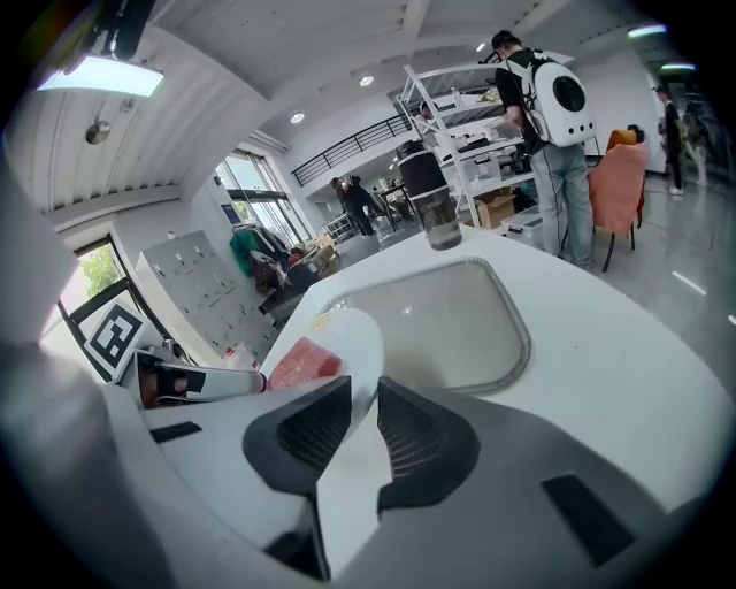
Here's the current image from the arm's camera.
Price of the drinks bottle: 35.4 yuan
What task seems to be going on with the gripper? Handling items on a table
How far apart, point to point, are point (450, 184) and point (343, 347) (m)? 2.207
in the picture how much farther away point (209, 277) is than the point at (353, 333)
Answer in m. 1.496
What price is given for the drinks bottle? 35.4 yuan
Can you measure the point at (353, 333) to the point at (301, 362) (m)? 0.053
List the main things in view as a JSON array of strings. ["gripper jaws", "white table", "grey-rimmed tray", "reddish-pink item", "dark-topped bottle", "square black-and-white marker", "metal lockers", "white shelving unit", "people", "white backpack", "chair", "windows"]
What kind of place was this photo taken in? It was taken in a large, bright indoor workspace with white walls and a shiny floor.
